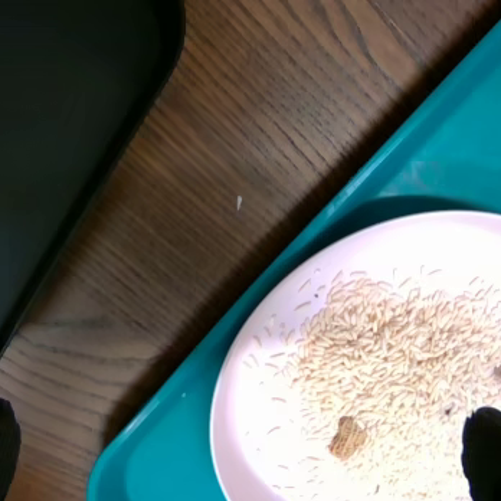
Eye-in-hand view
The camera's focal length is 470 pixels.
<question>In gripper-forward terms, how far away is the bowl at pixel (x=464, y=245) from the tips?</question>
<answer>102 mm</answer>
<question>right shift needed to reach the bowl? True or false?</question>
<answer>true</answer>
